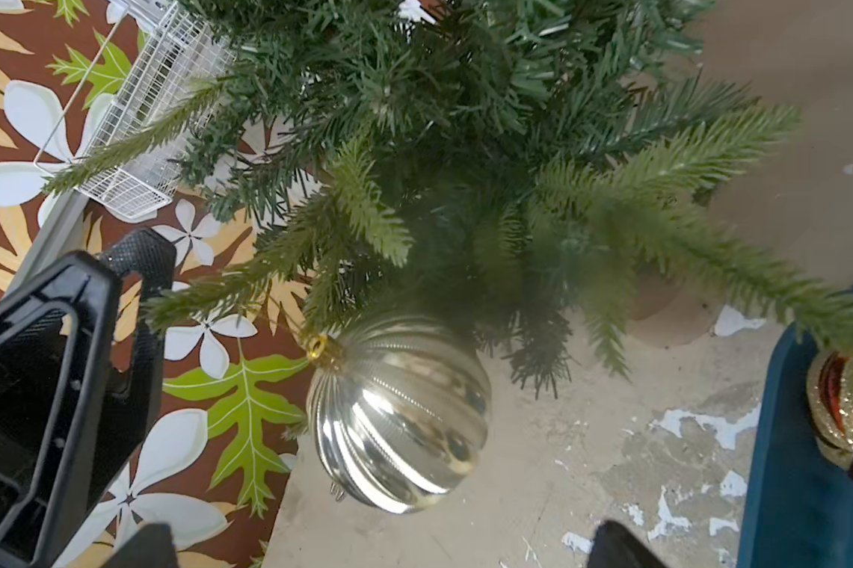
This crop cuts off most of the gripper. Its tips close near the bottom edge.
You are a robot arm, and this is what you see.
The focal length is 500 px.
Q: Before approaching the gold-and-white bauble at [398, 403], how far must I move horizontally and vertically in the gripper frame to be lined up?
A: 0.2 in right; 1.2 in down
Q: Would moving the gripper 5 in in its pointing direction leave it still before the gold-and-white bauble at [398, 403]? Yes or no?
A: no
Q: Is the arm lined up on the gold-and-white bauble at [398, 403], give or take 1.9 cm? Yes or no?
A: no
